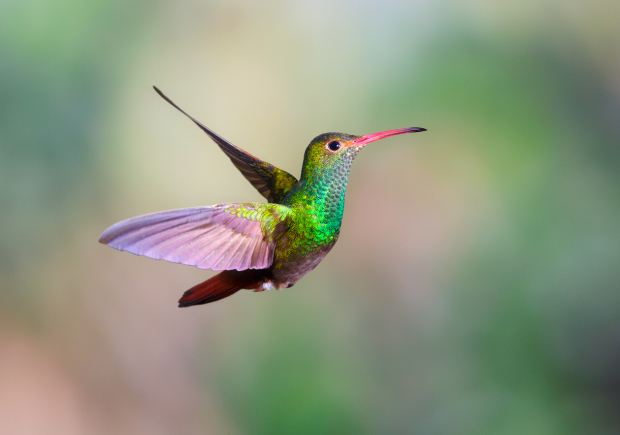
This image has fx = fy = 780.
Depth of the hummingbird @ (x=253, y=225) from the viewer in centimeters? about 21.4 centimeters
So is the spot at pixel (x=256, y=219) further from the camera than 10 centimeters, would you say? yes
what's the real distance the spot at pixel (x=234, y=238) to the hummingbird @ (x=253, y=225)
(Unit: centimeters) about 0.7 centimeters
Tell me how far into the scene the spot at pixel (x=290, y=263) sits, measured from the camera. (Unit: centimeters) about 21.7 centimeters
